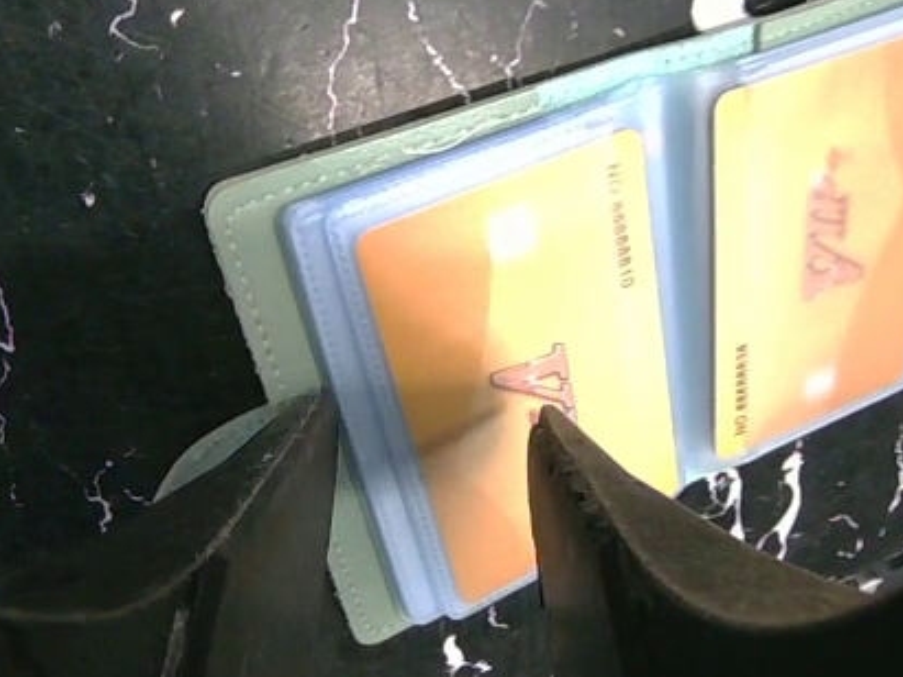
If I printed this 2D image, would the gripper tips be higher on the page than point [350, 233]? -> no
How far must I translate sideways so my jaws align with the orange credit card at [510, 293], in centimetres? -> right by 1.4 cm
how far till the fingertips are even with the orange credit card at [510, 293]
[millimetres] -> 18 mm
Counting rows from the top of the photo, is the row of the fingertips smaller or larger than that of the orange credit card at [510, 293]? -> larger
